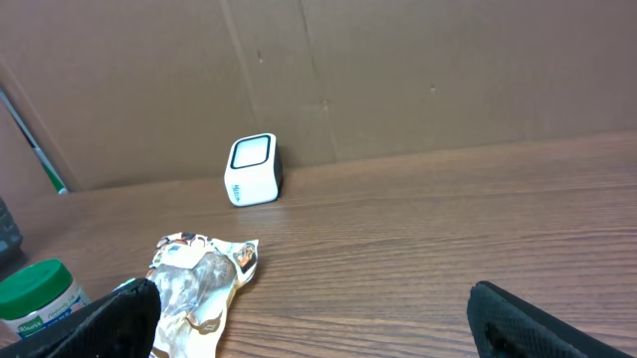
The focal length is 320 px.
Operator: left or right of the gripper, the green-lidded jar at (43, 296)?
Robot: Left.
Operator: What's the approach-axis offset to the green-lidded jar at (43, 296) from the fingertips? No need to be exact.
Robot: 17 cm.
